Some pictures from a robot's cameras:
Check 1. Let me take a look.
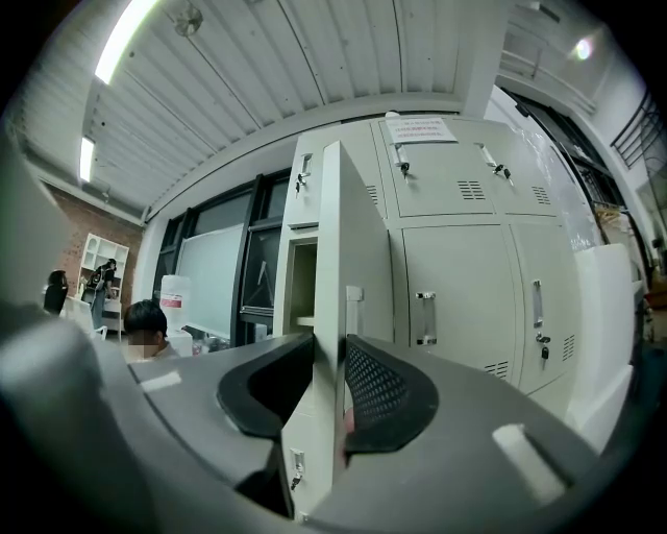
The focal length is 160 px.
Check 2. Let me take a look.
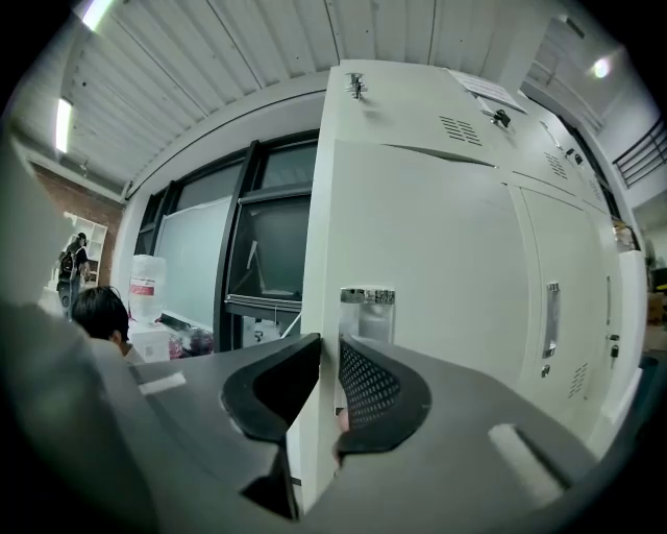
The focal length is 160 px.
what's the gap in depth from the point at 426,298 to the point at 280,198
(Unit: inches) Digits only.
36.5
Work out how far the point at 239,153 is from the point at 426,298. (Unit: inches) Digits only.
79.1
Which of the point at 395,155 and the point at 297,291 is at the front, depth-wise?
point at 395,155
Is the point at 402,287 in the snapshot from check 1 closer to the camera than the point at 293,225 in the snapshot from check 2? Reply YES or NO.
YES.
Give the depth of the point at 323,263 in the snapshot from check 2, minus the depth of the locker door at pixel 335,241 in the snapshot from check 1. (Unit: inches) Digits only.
2.2
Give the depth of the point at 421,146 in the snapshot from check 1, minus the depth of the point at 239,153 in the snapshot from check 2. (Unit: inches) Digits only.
-37.7
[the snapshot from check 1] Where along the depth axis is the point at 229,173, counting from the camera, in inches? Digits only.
60.8
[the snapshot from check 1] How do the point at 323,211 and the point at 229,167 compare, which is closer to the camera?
point at 323,211
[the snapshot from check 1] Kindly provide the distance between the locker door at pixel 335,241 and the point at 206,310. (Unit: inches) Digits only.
81.4
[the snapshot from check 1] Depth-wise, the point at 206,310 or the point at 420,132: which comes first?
point at 420,132
